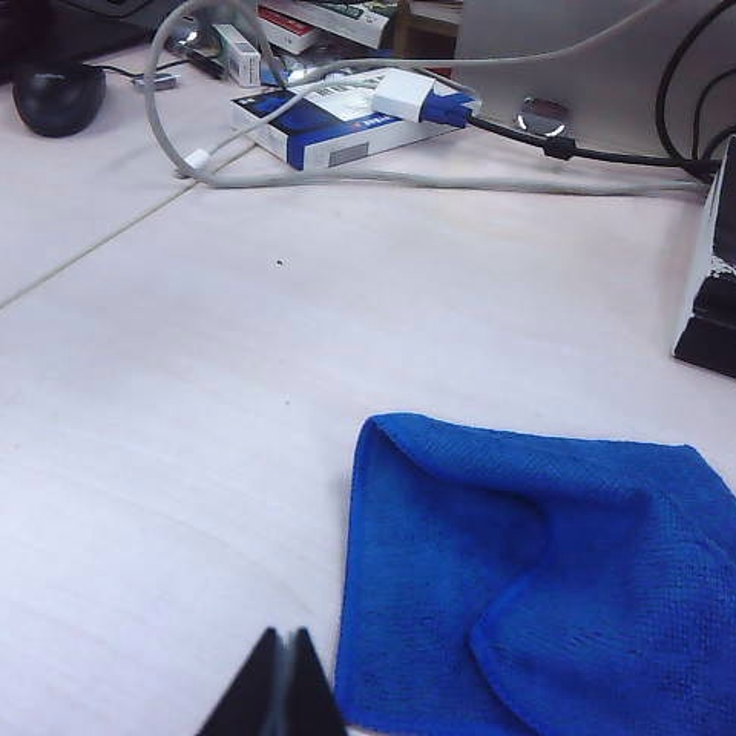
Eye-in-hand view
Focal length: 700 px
Question: Is the soft bright blue microfibre rag located at the right of the gripper, in this picture? Reply YES or NO.
Answer: YES

Question: Quick check: fingertips to the soft bright blue microfibre rag, along the approach axis, how far?
Answer: 109 millimetres

